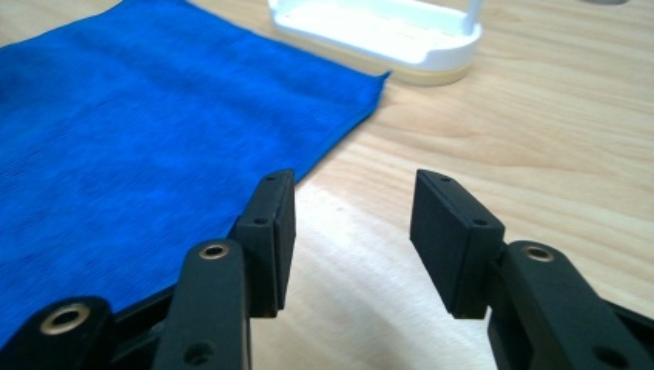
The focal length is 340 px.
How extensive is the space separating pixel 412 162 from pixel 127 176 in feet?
0.52

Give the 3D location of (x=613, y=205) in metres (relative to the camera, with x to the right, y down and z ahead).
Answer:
(0.136, 0.010, 0.158)

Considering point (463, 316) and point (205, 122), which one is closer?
point (463, 316)

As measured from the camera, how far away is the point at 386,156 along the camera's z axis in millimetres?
186

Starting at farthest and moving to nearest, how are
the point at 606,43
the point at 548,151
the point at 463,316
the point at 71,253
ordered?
the point at 606,43
the point at 548,151
the point at 71,253
the point at 463,316

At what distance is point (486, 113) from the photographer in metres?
0.20

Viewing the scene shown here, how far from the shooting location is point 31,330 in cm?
5.4

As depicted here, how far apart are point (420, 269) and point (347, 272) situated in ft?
0.10

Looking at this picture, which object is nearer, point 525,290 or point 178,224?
point 525,290

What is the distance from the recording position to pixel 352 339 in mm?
128

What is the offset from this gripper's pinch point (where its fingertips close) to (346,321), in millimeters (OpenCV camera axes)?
(-1, 47, 20)

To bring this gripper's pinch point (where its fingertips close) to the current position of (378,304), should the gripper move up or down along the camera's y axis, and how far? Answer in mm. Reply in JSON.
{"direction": "down", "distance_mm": 42}

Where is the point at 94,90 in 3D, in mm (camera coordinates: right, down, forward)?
(-168, -68, 241)

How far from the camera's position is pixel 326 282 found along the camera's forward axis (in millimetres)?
142

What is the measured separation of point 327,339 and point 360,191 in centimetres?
7.2

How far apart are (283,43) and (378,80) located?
8.9cm

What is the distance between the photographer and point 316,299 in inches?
5.43

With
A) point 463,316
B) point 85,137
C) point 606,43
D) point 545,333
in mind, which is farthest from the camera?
point 606,43

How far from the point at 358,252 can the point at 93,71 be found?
0.823 ft

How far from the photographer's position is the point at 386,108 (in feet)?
0.69

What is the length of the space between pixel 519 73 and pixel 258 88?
17.9cm

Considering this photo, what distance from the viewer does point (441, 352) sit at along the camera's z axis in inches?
4.85

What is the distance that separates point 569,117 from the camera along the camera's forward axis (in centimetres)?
19.8

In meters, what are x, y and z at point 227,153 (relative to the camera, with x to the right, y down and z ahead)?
(-0.056, -0.018, 0.191)

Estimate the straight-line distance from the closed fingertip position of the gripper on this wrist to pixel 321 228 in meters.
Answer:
0.05

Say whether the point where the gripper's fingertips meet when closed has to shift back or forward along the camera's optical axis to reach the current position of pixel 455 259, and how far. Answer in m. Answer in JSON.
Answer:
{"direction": "back", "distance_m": 0.033}
